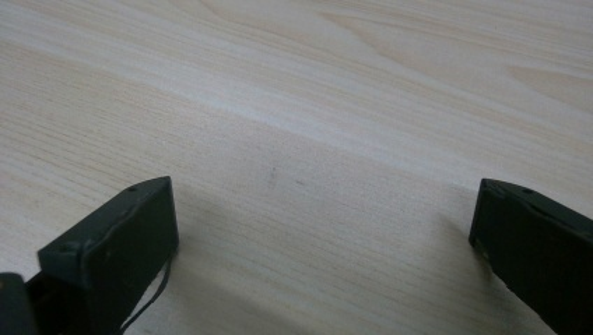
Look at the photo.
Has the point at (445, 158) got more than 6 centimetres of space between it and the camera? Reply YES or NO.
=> YES.
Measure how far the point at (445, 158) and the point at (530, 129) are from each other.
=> Roughly 4.6 centimetres.
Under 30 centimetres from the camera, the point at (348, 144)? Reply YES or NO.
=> YES.
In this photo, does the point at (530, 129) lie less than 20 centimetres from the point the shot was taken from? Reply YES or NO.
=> YES.
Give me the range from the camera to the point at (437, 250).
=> It's about 11.7 centimetres away.
